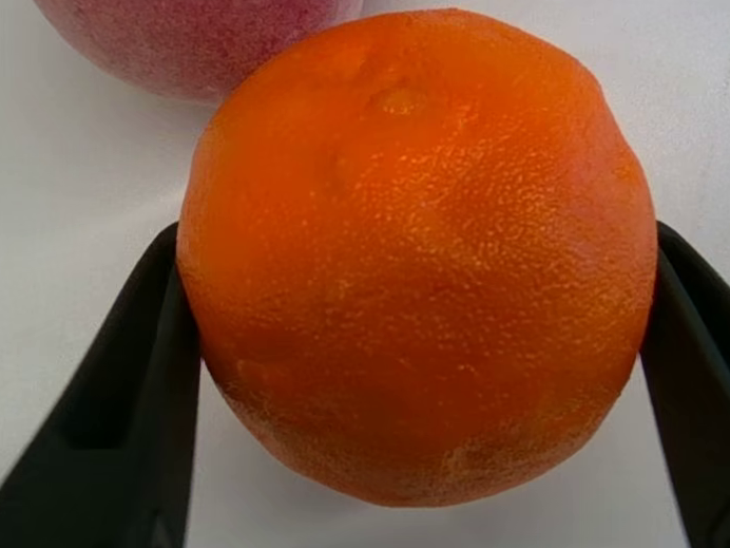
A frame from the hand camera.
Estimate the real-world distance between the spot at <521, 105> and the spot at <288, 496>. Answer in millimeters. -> 103 millimeters.
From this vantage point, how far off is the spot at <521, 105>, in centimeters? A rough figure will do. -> 8 centimeters.
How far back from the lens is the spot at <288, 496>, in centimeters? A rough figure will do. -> 15 centimeters.
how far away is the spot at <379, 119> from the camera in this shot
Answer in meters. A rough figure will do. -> 0.08 meters.
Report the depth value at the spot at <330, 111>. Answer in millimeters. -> 83 millimeters.
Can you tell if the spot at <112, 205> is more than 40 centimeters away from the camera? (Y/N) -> N.
